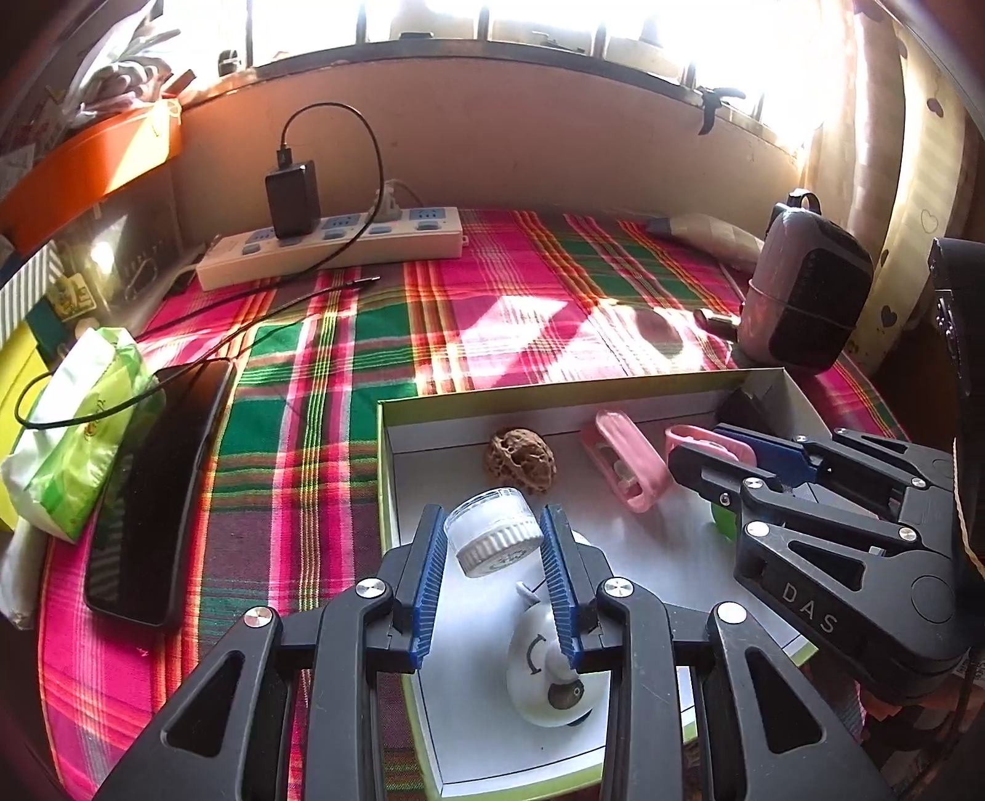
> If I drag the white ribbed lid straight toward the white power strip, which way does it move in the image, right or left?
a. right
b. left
b. left
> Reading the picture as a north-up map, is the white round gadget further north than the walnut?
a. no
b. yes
a. no
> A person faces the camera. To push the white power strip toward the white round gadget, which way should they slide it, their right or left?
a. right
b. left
b. left
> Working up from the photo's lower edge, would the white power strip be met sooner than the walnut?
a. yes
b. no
b. no
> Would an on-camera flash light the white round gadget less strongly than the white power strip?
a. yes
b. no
b. no
